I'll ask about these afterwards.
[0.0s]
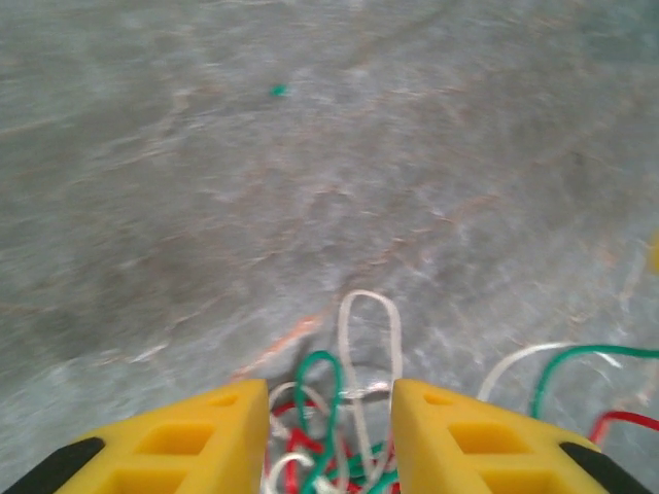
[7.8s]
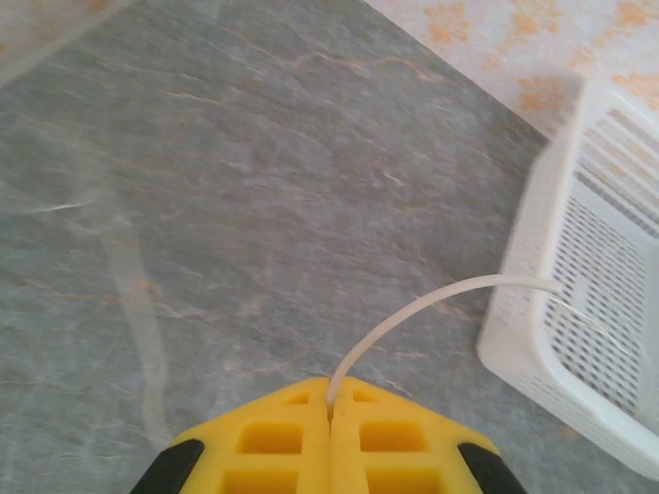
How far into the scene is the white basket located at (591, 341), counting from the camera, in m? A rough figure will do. 0.40 m.
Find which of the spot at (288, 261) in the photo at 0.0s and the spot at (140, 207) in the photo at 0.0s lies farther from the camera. The spot at (288, 261) in the photo at 0.0s.
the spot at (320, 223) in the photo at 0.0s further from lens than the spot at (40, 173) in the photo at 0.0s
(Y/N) Y.
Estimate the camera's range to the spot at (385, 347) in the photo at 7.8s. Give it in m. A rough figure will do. 0.32 m.
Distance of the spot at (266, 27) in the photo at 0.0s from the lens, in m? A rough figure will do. 0.15 m.
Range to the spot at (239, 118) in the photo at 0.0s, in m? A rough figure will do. 0.15 m.
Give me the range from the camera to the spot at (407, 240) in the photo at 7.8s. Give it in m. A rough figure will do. 0.37 m.
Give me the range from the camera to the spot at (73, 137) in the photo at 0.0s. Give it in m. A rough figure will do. 0.13 m.
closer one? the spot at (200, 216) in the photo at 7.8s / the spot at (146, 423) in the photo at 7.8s The spot at (146, 423) in the photo at 7.8s.
